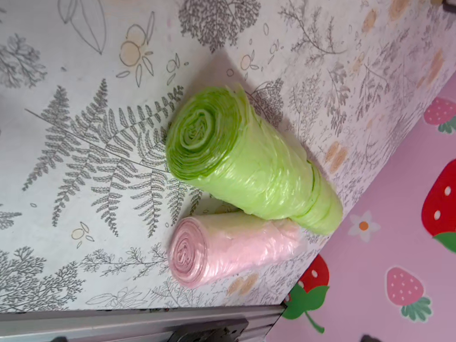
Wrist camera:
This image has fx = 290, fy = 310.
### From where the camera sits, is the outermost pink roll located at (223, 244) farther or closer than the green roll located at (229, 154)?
farther

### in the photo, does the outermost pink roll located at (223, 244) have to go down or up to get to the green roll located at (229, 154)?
up

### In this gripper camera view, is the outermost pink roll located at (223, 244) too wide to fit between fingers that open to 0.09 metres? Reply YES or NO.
NO

